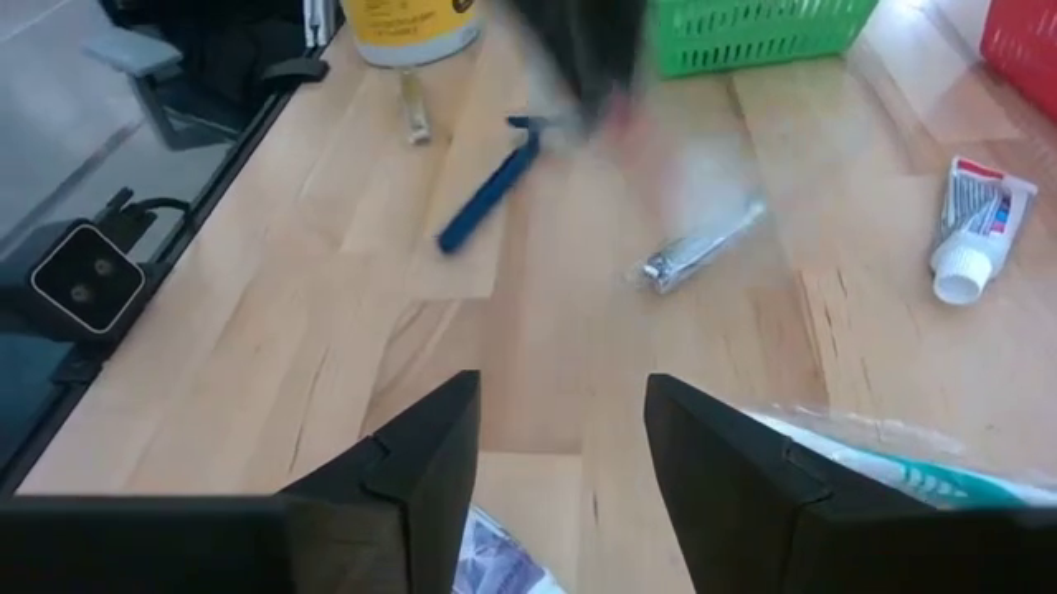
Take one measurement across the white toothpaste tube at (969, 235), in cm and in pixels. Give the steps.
Physical size ~ 3.1 cm
Endpoints: (938, 224), (1010, 251)
Size in pixels = sqrt((1010 - 938)**2 + (251 - 224)**2) = 77 px
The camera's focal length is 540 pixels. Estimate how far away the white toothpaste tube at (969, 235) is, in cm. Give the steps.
Distance = focal length * physical size / size in pixels = 540 * 3.1 / 77 = 21.7 cm
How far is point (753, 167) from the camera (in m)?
0.293
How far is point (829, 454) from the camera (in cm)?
18.1
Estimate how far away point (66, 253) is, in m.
0.248
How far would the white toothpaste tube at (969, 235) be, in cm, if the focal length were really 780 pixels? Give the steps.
Distance = focal length * physical size / size in pixels = 780 * 3.1 / 77 = 31.4 cm
